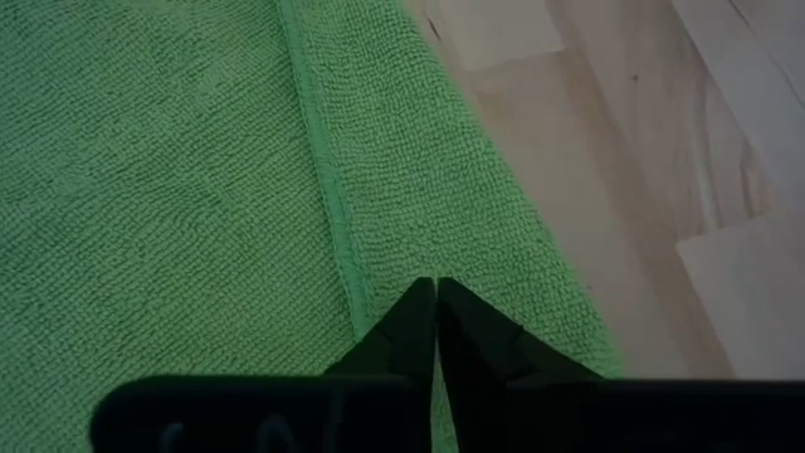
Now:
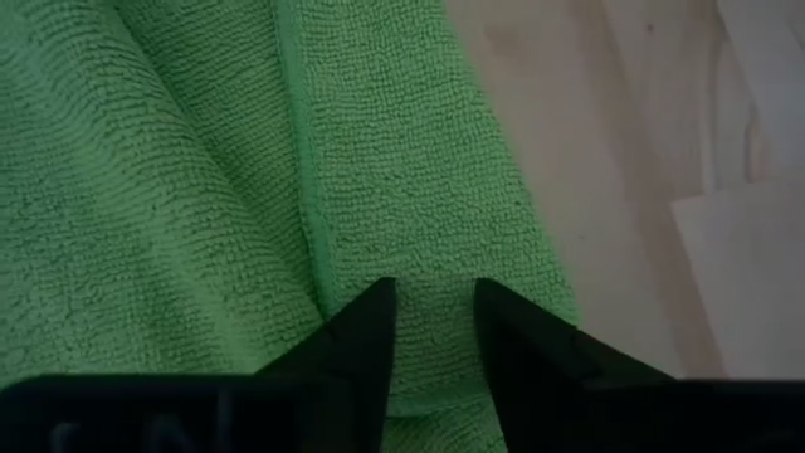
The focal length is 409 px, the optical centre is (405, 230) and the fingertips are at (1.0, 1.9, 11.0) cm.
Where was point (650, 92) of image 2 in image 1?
[642, 140]
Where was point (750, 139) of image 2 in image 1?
[746, 174]
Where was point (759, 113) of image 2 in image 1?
[754, 151]
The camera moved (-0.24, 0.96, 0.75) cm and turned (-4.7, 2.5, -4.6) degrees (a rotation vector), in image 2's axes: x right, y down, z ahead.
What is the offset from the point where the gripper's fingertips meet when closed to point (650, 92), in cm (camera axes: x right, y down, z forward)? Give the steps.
Same point in image 1: (642, 140)
Lens distortion: small
With the camera's turn undone = (642, 140) rotated by (4.7, -2.5, 4.6) degrees = (631, 126)
Parallax in y = 126 - 92 = 34 px
Pixels from centre = 126 - 230 = -104 px
Depth = (focal length × move down - pixels from centre × move ahead) / parallax = (409 × 0.96 - (-104) × 0.75) / 34 = (392.64 - (-78)) / 34 = 470.64 / 34 = 13.8 cm
Right of the camera = (x - centre x) × depth / focal length = (650 - 405) × 13.8 / 409 = 8.3 cm
Down from the camera = (y - centre y) × depth / focal length = (92 - 230) × 13.8 / 409 = -4.7 cm
Offset = (right, down, depth) - fingertips = (8.3, -4.7, 13.8) - (1.0, 1.9, 11.0) = (7.3, -6.6, 2.8) cm
Between the fingers? no
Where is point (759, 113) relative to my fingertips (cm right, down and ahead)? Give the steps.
Same point in image 1: (754, 151)
Lens distortion: small
With the camera's turn undone = (754, 151) rotated by (4.7, -2.5, 4.6) degrees = (736, 146)
Parallax in y = 146 - 113 = 33 px
Pixels from centre = 146 - 230 = -84 px
Depth = (focal length × move down - pixels from centre × move ahead) / parallax = (409 × 0.96 - (-84) × 0.75) / 33 = (392.64 - (-63)) / 33 = 455.64 / 33 = 13.8 cm
Right of the camera ≈ 12.1 cm
Down from the camera ≈ -4.0 cm
Offset = (right, down, depth) - fingertips = (12.1, -4.0, 13.8) - (1.0, 1.9, 11.0) = (11.1, -5.9, 2.8) cm
Between the fingers? no
